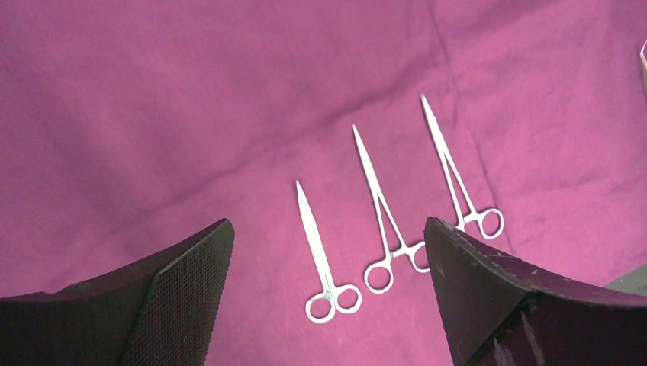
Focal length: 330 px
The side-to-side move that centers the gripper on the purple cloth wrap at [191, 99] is 10.7 cm left.
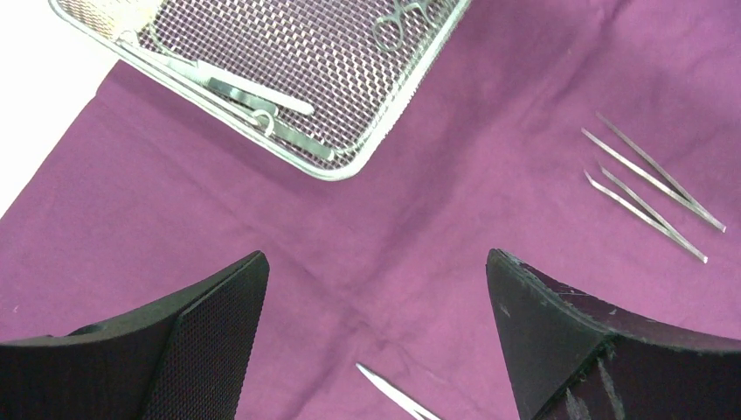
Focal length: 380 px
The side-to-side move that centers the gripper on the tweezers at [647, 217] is 21.6 cm right.
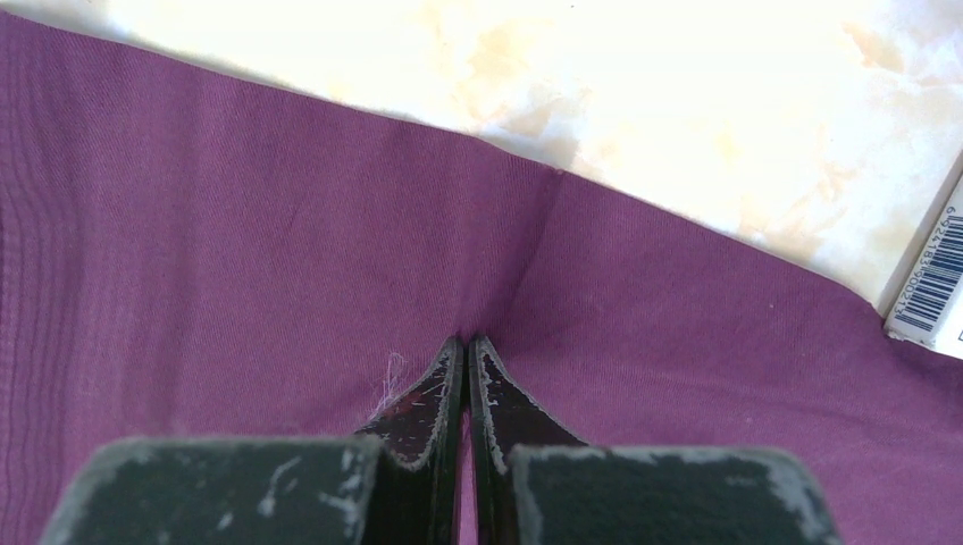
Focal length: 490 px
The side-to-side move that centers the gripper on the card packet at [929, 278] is 13.6 cm right.
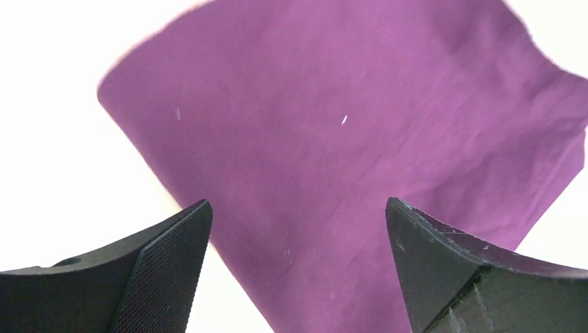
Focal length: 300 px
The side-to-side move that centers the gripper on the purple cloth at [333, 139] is 2.8 cm right.
